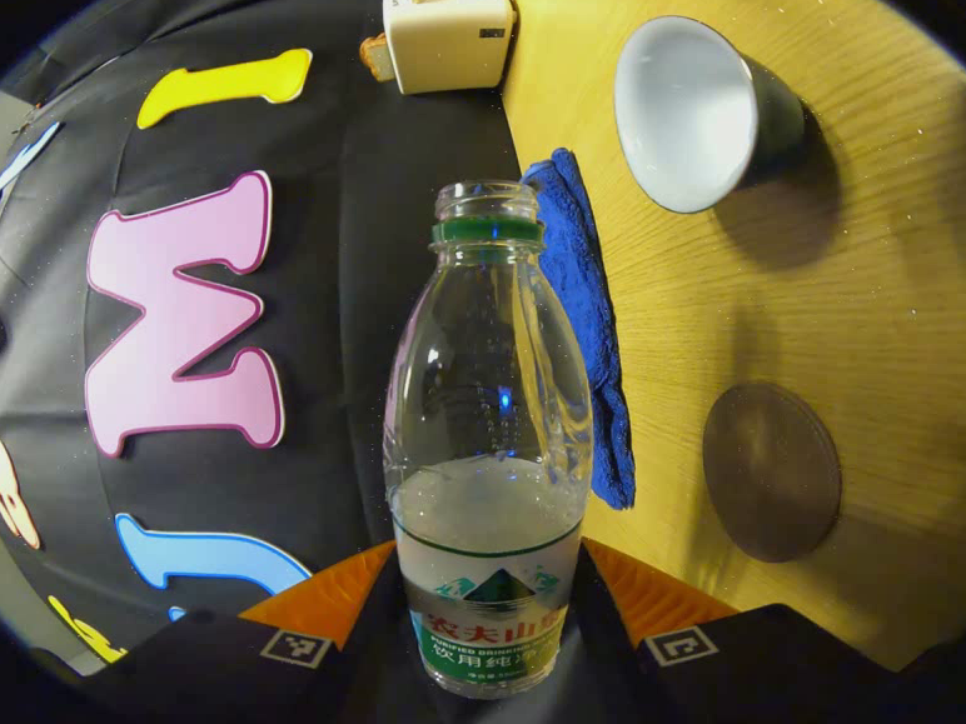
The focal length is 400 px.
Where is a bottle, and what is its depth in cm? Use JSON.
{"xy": [484, 418], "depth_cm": 9.5}
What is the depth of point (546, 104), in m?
0.331
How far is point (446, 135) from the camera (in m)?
0.439
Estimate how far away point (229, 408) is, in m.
0.360
